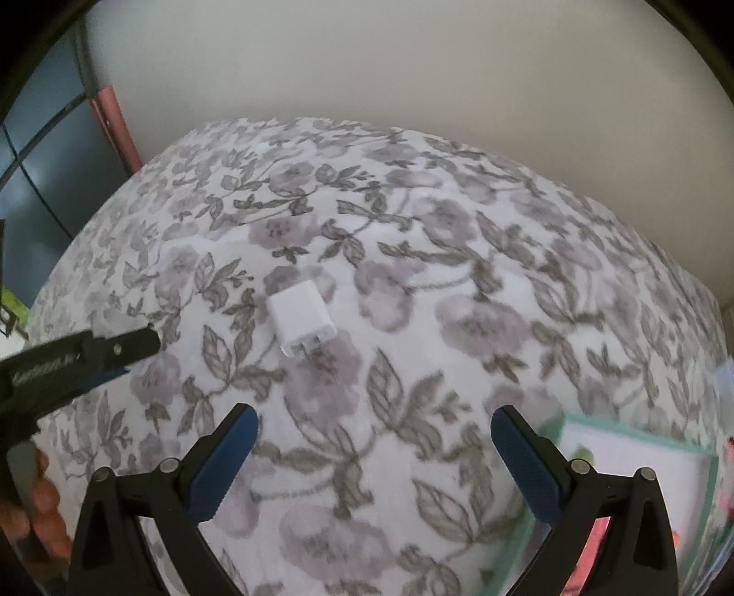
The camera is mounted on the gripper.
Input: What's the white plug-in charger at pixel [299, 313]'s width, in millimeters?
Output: Around 40 millimeters
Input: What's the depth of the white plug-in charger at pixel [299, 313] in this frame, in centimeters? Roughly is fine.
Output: Around 20 centimeters
